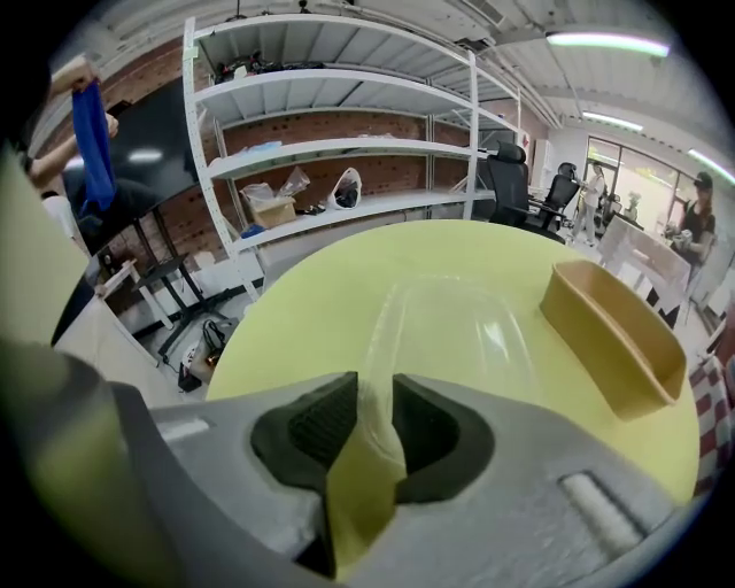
### I'm checking: the spot at pixel (441, 209) further than 3.8 m from the camera?
[a] No
[b] Yes
a

### I'm checking: the spot at pixel (260, 278) further than 1 m from the camera?
[a] No
[b] Yes
b

### I'm checking: the spot at pixel (261, 285) further than 0.73 m from the camera?
[a] Yes
[b] No
a

### I'm checking: the spot at pixel (302, 195) further than 3 m from the camera?
[a] No
[b] Yes
a

### I'm checking: the spot at pixel (332, 164) further than 0.8 m from the camera?
[a] Yes
[b] No
a

### I'm checking: the spot at pixel (415, 156) further than 4 m from the camera?
[a] Yes
[b] No
b

### How much distance separates the camera from the spot at pixel (242, 173)?
[a] 1.00 m
[b] 0.52 m
a

